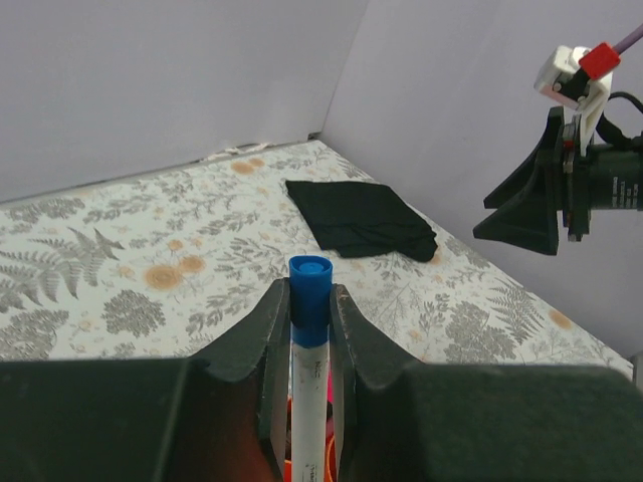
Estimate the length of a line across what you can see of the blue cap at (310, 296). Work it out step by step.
Physical size: about 3.4 cm
Endpoints: (310, 256), (310, 346)
Size in the image = 346 - 256 = 90 px
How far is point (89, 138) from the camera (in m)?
0.52
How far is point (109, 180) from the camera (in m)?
0.58
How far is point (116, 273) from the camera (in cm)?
43.5
